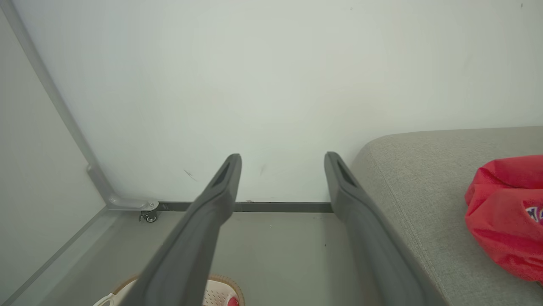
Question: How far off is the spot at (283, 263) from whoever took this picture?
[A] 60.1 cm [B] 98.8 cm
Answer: A

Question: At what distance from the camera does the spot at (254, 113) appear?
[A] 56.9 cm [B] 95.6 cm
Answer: A

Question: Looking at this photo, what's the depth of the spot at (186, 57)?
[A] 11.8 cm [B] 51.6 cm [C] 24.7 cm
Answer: B

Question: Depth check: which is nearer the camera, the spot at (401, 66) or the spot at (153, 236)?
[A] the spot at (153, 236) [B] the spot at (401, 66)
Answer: B

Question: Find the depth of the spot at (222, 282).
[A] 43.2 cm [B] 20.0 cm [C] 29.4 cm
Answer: A

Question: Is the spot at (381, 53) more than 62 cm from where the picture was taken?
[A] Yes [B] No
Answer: B

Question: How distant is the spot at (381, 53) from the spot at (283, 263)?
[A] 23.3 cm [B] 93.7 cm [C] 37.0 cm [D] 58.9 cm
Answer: D

